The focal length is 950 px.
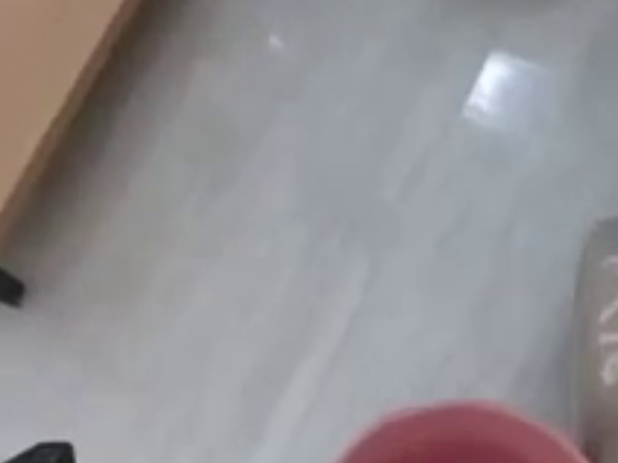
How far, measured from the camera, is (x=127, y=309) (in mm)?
393

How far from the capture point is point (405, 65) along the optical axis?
41.9 cm

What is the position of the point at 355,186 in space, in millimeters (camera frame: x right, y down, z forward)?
(19, -18, 402)

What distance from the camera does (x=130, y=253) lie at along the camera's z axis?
1.318 ft

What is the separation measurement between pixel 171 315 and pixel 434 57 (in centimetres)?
15.8

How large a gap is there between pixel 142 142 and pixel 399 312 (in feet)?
0.447

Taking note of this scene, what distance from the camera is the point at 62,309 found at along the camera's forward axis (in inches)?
15.59

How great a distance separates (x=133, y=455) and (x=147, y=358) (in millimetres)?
40

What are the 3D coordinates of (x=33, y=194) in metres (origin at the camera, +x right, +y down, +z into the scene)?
(-0.121, -0.016, 0.416)

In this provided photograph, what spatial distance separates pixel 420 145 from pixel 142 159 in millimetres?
120

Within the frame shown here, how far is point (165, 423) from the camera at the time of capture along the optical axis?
0.374 metres

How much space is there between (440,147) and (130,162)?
0.134 m

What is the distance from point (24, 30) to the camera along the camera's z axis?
387 mm

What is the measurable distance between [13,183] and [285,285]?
0.115 meters

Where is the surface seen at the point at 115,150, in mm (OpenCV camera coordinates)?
(-85, -35, 419)

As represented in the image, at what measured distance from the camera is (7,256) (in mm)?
407

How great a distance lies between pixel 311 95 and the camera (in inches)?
16.48

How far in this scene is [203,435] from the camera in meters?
0.371
